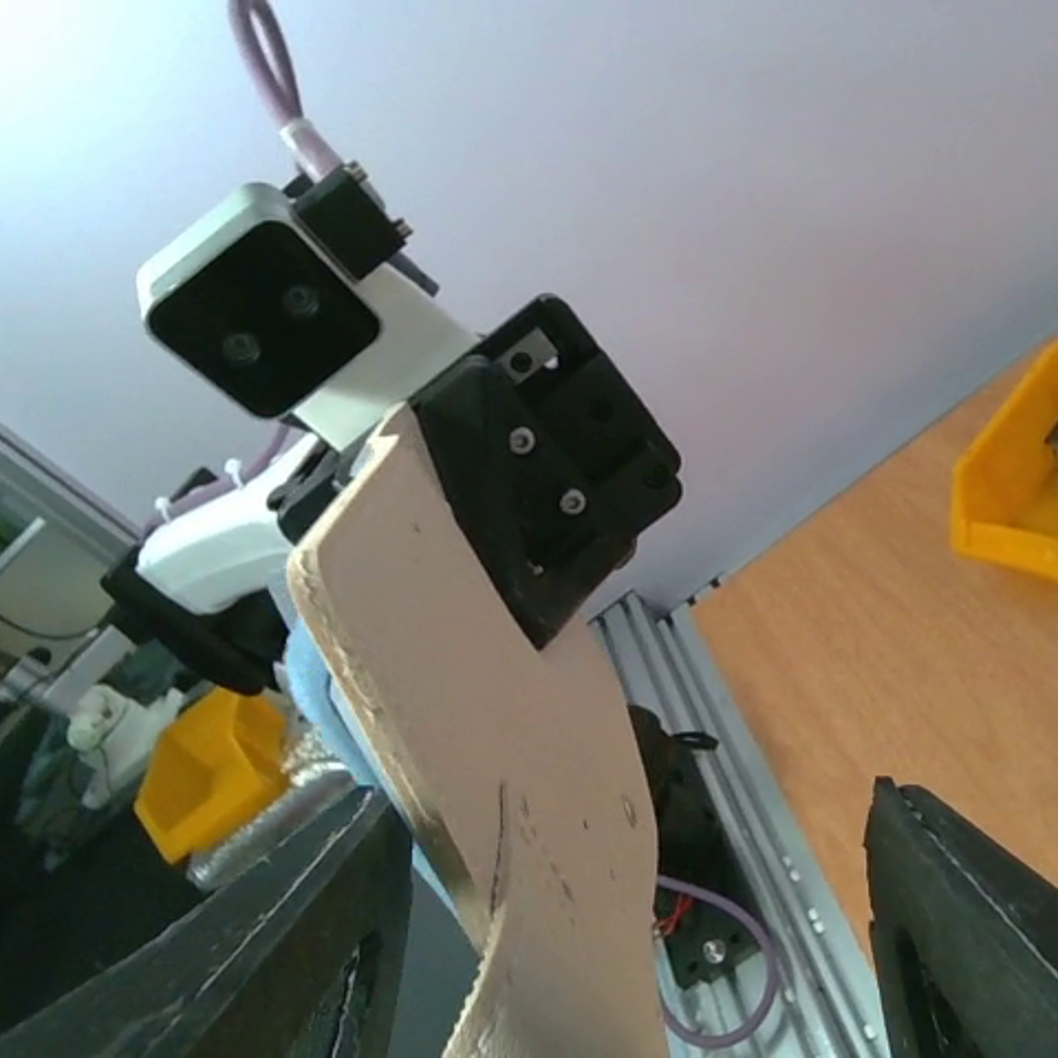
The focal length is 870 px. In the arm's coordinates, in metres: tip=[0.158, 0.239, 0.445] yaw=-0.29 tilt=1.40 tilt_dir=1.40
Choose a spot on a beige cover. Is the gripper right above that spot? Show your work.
Beige cover: pixel (499, 739)
Spot straight below the gripper: below the picture
Error right in the picture ~ -0.024 m
Error up in the picture ~ 0.023 m
Picture right, in the arm's axes = (cos(yaw), sin(yaw)) = (cos(-0.29), sin(-0.29)) = (0.958, -0.286)
Picture up, in the arm's axes = (-sin(yaw), cos(yaw)) = (0.286, 0.958)
Move = error right * picture right + error up * picture up = -0.024 * (0.958, -0.286) + 0.023 * (0.286, 0.958) = (-0.016, 0.029) m
Goal = tip + move = (0.158, 0.239) + (-0.016, 0.029) = (0.142, 0.268) m
Length of the move = sqrt((-0.016)**2 + 0.029**2) = 0.033 m
Lined up (within 0.02 m)? 0.033 >= 0.02, so no
